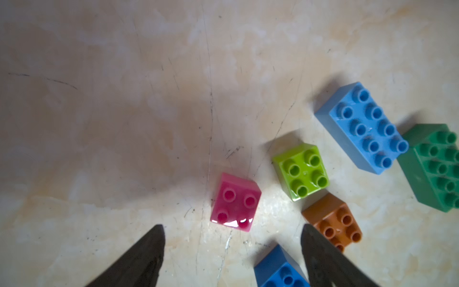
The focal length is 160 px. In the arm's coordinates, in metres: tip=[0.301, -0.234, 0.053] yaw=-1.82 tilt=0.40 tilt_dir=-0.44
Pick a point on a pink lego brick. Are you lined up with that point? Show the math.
Pink lego brick: at (239, 192)
Where the gripper would land: (229, 213)
Error right in the picture ≈ 0.007 m
Error up in the picture ≈ 0.013 m
Picture right, in the arm's axes = (cos(yaw), sin(yaw)) = (cos(-1.82), sin(-1.82)) = (-0.247, -0.969)
Picture up, in the arm's axes = (-sin(yaw), cos(yaw)) = (0.969, -0.247)
Move = error right × picture right + error up × picture up = 0.007 × (-0.247, -0.969) + 0.013 × (0.969, -0.247) = (0.011, -0.010) m
Target = tip + move = (0.301, -0.234) + (0.011, -0.010) = (0.312, -0.244) m
Length of the move = √(0.011² + (-0.010)²) = 0.015 m
Lined up (within 0.02 m)? 0.015 < 0.02, so yes
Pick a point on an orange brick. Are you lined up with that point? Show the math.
Orange brick: at (329, 214)
Where the gripper would land: (229, 213)
Error right in the picture ≈ 0.078 m
Error up in the picture ≈ -0.006 m
Picture right, in the arm's axes = (cos(yaw), sin(yaw)) = (cos(-1.82), sin(-1.82)) = (-0.247, -0.969)
Picture up, in the arm's axes = (-sin(yaw), cos(yaw)) = (0.969, -0.247)
Move = error right × picture right + error up × picture up = 0.078 × (-0.247, -0.969) + (-0.006) × (0.969, -0.247) = (-0.025, -0.074) m
Target = tip + move = (0.301, -0.234) + (-0.025, -0.074) = (0.276, -0.308) m
Length of the move = √((-0.025)² + (-0.074)²) = 0.078 m
Lined up (within 0.02 m)? 0.078 ≥ 0.02, so no
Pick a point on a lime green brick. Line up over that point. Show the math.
Lime green brick: at (298, 164)
Where the gripper would land: (229, 213)
Error right in the picture ≈ 0.052 m
Error up in the picture ≈ 0.032 m
Picture right, in the arm's axes = (cos(yaw), sin(yaw)) = (cos(-1.82), sin(-1.82)) = (-0.247, -0.969)
Picture up, in the arm's axes = (-sin(yaw), cos(yaw)) = (0.969, -0.247)
Move = error right × picture right + error up × picture up = 0.052 × (-0.247, -0.969) + 0.032 × (0.969, -0.247) = (0.018, -0.058) m
Target = tip + move = (0.301, -0.234) + (0.018, -0.058) = (0.319, -0.292) m
Length of the move = √(0.018² + (-0.058)²) = 0.061 m
Lined up to begin with (within 0.02 m)? 0.061 ≥ 0.02, so no
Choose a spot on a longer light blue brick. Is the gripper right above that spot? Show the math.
Longer light blue brick: at (354, 120)
Where the gripper would land: (229, 213)
Error right in the picture ≈ 0.093 m
Error up in the picture ≈ 0.063 m
Picture right, in the arm's axes = (cos(yaw), sin(yaw)) = (cos(-1.82), sin(-1.82)) = (-0.247, -0.969)
Picture up, in the arm's axes = (-sin(yaw), cos(yaw)) = (0.969, -0.247)
Move = error right × picture right + error up × picture up = 0.093 × (-0.247, -0.969) + 0.063 × (0.969, -0.247) = (0.038, -0.106) m
Target = tip + move = (0.301, -0.234) + (0.038, -0.106) = (0.339, -0.340) m
Length of the move = √(0.038² + (-0.106)²) = 0.113 m
Lined up (within 0.02 m)? 0.113 ≥ 0.02, so no
